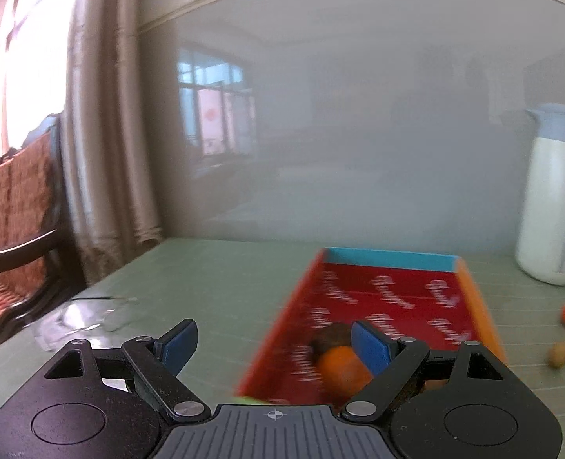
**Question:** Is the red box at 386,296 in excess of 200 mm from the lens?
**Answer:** yes

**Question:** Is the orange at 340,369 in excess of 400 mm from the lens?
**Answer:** no

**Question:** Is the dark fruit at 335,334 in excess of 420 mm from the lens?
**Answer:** no

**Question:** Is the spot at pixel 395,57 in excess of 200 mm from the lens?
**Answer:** yes

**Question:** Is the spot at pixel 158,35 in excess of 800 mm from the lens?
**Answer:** no

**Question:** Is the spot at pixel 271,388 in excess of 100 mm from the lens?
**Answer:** yes

